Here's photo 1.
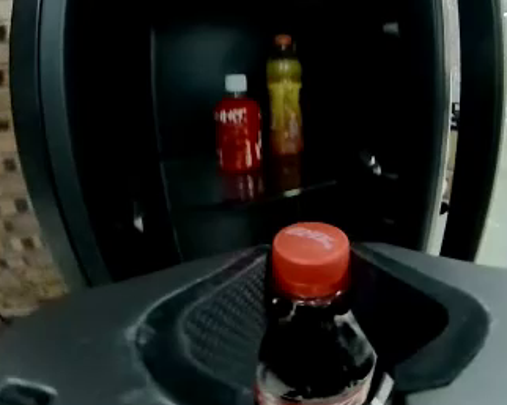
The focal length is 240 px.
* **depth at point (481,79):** 14.2 cm.
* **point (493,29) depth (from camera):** 10.8 cm.
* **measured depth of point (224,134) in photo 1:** 32.0 cm.
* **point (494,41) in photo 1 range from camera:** 11.3 cm.
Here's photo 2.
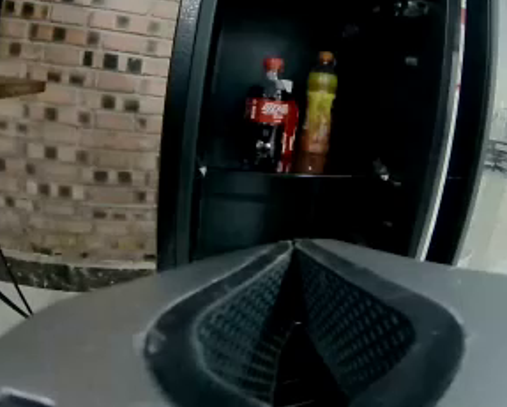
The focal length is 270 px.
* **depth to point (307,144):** 52.1 cm.
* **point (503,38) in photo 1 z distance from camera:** 10.8 cm.
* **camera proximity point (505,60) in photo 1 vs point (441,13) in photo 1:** Point (505,60) in photo 1.
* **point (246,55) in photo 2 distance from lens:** 50.5 cm.
